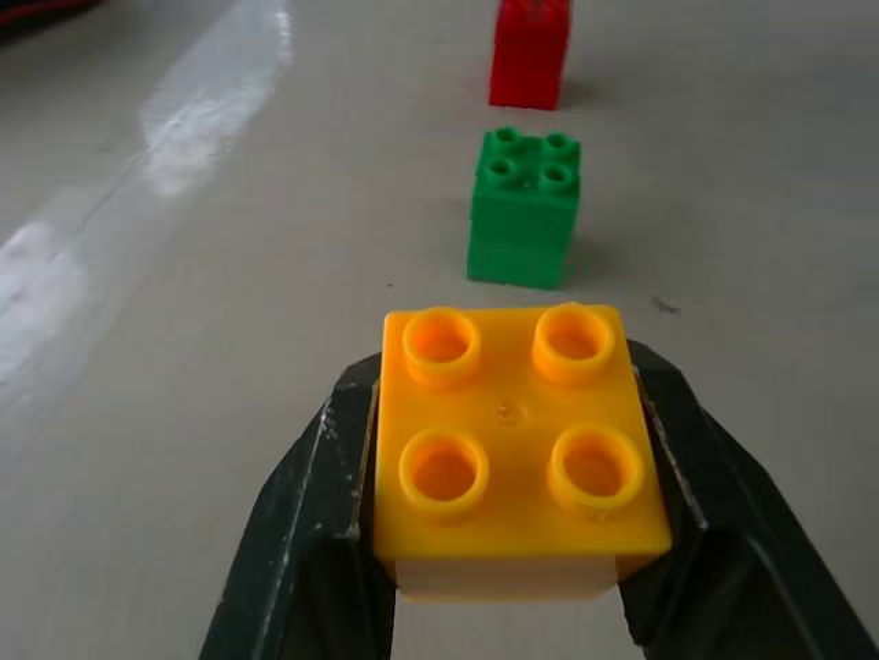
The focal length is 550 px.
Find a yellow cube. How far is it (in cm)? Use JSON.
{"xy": [517, 446], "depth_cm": 6.8}
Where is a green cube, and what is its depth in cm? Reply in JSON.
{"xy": [525, 208], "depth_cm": 15.9}
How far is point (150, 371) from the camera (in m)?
0.165
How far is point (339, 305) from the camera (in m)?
0.177
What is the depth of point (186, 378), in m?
0.163
